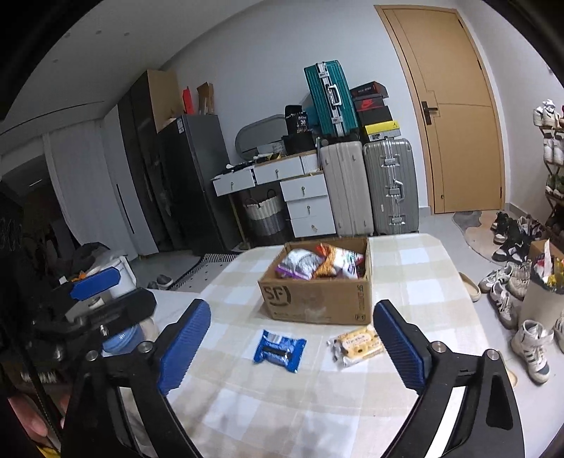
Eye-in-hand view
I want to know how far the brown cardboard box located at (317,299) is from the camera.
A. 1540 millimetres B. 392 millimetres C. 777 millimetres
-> B
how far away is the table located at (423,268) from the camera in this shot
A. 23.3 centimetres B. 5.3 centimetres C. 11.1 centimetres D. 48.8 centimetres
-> D
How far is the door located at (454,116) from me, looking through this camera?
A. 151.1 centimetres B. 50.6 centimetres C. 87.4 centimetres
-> A
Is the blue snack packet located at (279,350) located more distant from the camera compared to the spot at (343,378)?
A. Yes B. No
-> A
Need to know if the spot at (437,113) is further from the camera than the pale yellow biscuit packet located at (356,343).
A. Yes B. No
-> A
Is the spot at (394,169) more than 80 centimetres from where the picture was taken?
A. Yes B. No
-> A
